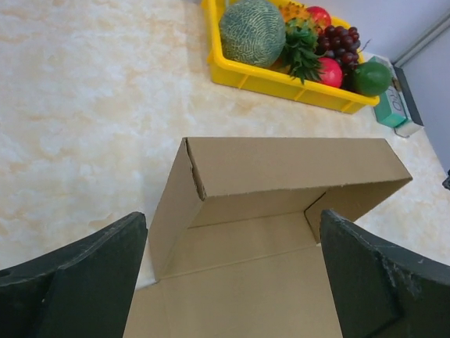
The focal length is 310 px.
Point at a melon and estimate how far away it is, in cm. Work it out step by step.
Position in the image: (251, 25)
Opposite edges: (220, 32), (284, 32)
Apparent size = 284 - 220 = 64 px
True size ≈ 10.7 cm
Distance from the camera = focal length × true size / apparent size = 310 × 10.7 / 64 = 51.8 cm
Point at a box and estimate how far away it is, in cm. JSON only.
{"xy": [240, 297], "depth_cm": 39.4}
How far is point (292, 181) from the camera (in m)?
0.267
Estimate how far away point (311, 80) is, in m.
0.566
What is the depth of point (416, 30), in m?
0.826
